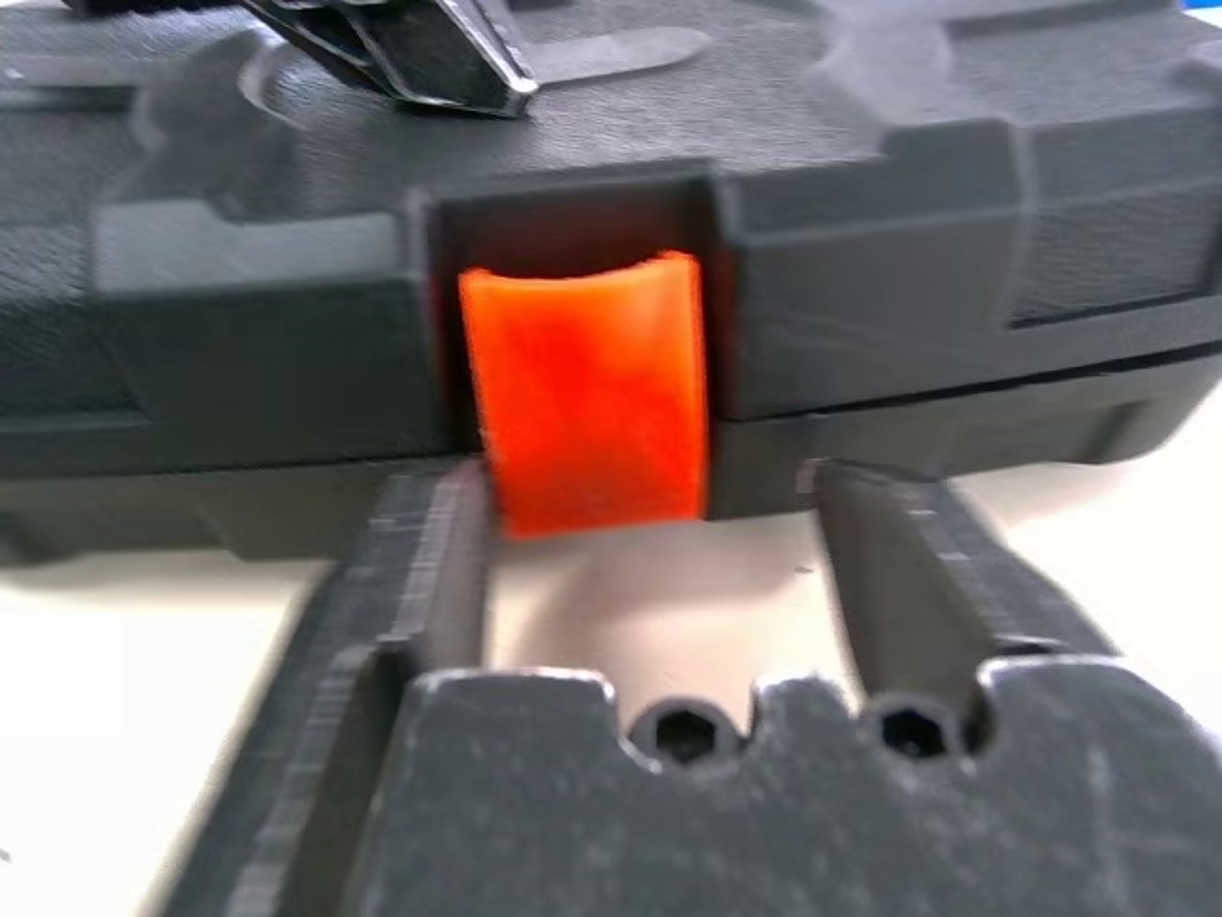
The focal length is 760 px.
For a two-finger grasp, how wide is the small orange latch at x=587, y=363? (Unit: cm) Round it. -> ~3 cm
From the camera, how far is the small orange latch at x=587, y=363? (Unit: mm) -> ~93 mm
